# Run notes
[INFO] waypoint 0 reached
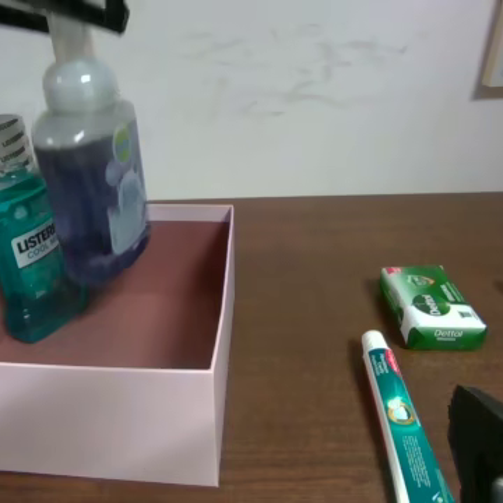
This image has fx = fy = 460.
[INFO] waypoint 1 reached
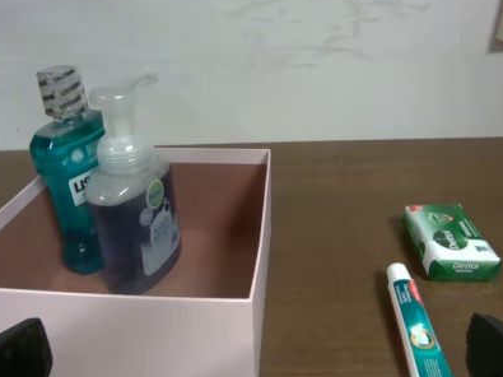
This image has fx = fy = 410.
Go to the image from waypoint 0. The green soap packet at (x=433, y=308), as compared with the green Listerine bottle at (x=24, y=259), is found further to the right in the image.
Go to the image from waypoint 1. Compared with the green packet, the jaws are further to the left in the image.
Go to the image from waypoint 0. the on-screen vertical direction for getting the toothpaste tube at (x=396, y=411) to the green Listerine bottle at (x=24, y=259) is up
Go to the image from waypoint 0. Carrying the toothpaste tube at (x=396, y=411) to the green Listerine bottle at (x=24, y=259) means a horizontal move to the left in the frame.
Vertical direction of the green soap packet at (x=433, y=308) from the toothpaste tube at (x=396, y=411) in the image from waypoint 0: up
